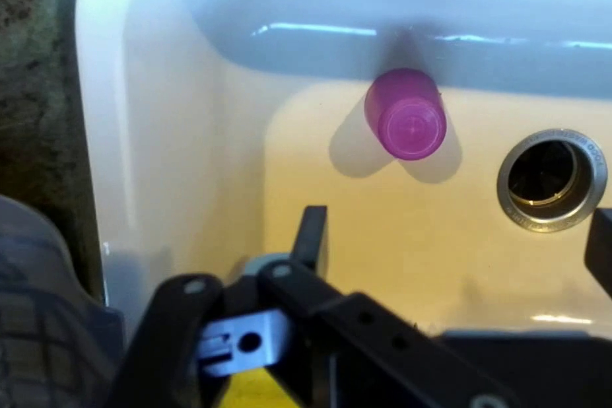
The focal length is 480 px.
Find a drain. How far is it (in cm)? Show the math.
Pixel: (553, 173)
Edge pixels: (498, 198), (605, 162)
Size in pixels = √((605 - 498)² + (198 - 162)²) = 113 px
Actual size ≈ 11.3 cm
Depth = focal length · actual size / size in pixels = 480 · 11.3 / 113 = 48.0 cm
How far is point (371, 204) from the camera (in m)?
0.512
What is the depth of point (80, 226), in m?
0.289
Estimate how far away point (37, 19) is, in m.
0.245
